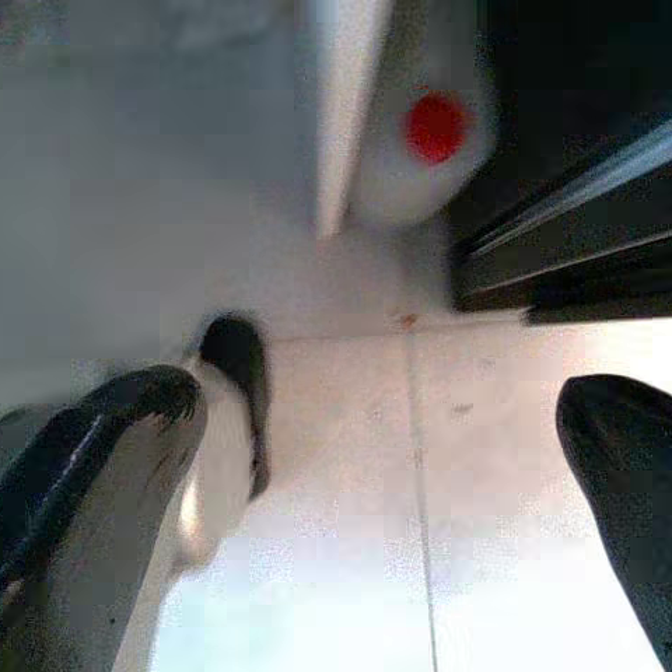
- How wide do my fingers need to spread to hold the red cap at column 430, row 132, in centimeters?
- 4.2 cm.
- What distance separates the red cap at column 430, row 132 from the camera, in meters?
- 0.380 m.
